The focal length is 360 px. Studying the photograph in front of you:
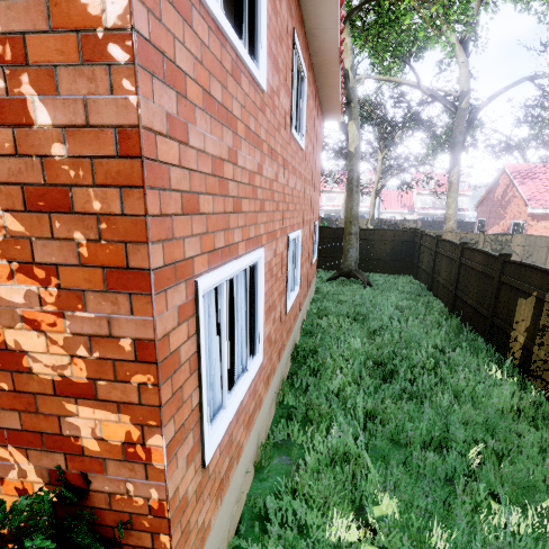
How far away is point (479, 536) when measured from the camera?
11.0ft

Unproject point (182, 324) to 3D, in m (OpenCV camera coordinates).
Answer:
(-0.54, 0.31, 2.15)

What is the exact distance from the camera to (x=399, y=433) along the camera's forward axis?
5.08 metres

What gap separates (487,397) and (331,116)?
10.7m

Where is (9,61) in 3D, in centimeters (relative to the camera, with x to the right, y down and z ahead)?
(-116, -93, 173)

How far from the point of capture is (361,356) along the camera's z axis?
7389 mm

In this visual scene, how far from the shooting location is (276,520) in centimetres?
359

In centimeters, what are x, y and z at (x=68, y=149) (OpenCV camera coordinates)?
(-94, -56, 176)

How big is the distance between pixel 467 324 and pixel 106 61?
34.6 feet

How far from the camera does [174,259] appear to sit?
2.02 metres

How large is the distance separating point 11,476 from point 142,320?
144 centimetres

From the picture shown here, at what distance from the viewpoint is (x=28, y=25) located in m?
1.69

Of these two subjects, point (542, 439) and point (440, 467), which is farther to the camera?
point (542, 439)

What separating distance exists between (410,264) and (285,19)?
15782mm

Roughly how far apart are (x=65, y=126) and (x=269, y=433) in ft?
15.0

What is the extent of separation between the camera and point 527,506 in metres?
3.63

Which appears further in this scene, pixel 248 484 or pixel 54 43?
pixel 248 484

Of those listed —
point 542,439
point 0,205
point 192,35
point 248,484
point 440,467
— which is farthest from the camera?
point 542,439

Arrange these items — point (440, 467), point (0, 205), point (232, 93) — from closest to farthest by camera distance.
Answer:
point (0, 205) → point (232, 93) → point (440, 467)

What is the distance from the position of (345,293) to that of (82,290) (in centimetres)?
1286

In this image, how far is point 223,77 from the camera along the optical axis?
270cm

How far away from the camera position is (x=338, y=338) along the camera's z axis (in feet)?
30.7
